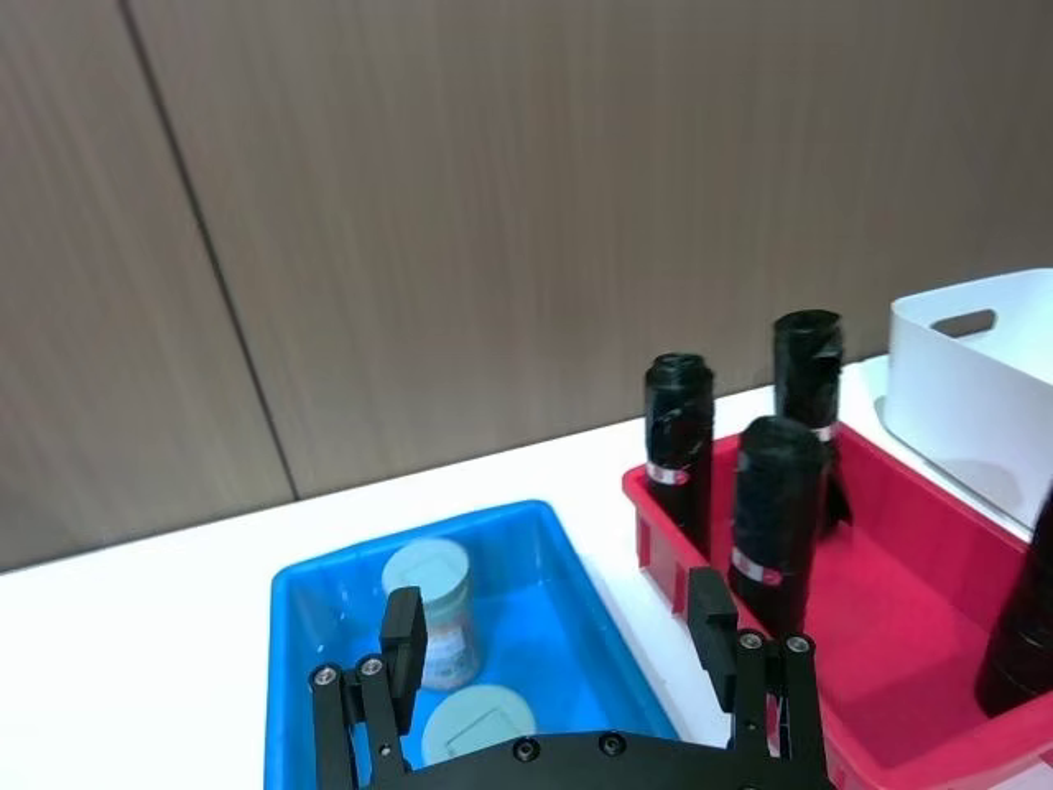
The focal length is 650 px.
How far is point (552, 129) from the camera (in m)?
0.491
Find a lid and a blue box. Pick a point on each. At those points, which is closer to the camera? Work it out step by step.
Lid: pixel (477, 716), depth ≈ 27.6 cm
Blue box: pixel (550, 641), depth ≈ 40.5 cm
Depths: 27.6 < 40.5
Closer: lid
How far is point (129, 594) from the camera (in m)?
0.480
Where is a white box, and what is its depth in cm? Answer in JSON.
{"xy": [971, 395], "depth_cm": 47.4}
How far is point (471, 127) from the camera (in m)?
0.473
